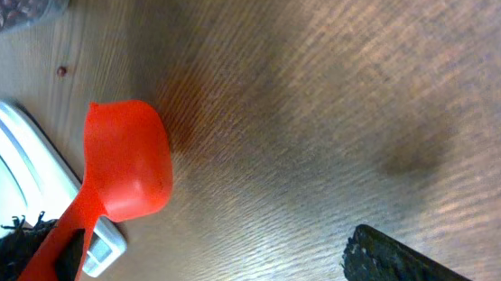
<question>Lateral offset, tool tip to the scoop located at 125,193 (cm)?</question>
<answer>Just about 4.0 cm left.</answer>
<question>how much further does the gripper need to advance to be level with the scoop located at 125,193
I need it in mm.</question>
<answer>38 mm forward.</answer>
